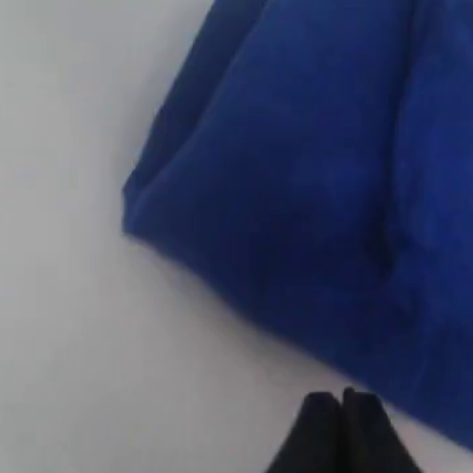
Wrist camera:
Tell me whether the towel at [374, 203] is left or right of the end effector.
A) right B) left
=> A
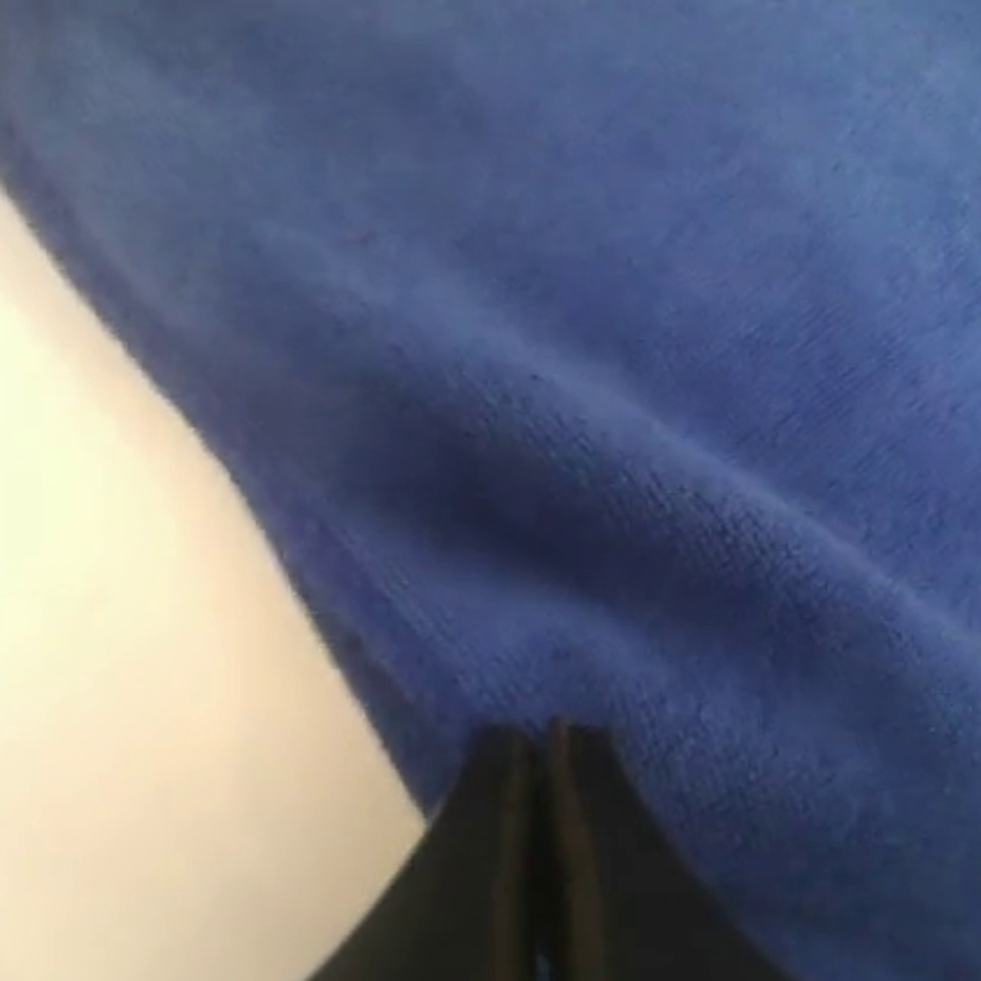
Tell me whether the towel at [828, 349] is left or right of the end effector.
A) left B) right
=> B
